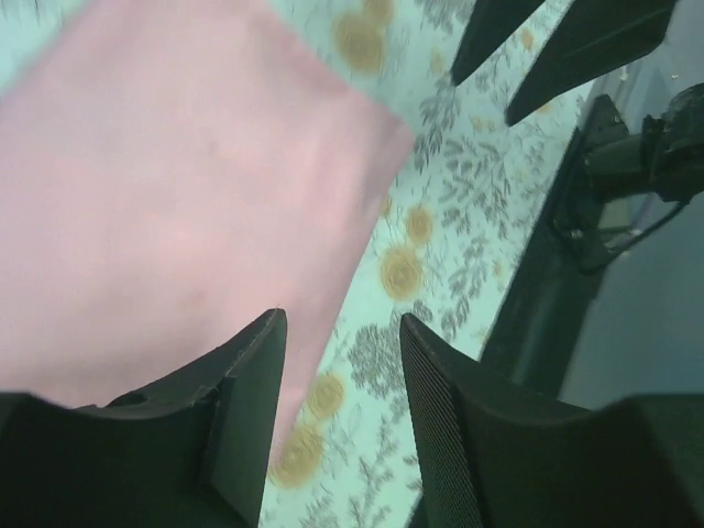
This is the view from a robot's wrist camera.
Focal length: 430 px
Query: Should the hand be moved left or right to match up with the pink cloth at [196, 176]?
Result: My answer: left.
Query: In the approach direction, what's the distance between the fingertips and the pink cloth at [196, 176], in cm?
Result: 11.0 centimetres along the approach axis.
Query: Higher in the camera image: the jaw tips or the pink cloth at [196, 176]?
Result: In the camera image, the pink cloth at [196, 176] appears higher than the jaw tips.
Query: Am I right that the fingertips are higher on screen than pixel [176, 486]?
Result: Yes.
